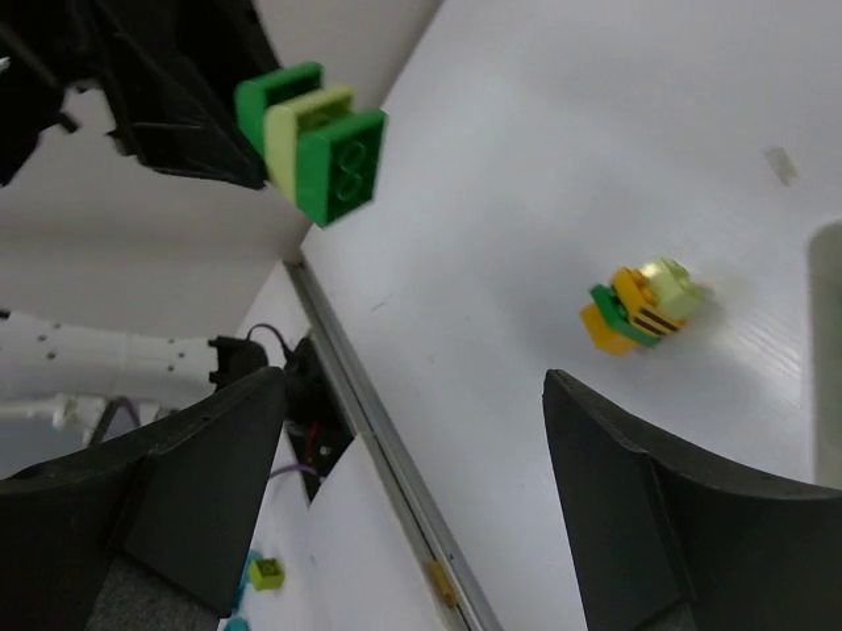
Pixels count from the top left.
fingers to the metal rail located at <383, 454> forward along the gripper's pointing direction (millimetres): 161
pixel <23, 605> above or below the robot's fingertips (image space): below
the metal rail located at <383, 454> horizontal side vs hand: left
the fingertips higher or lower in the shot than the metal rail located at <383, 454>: higher
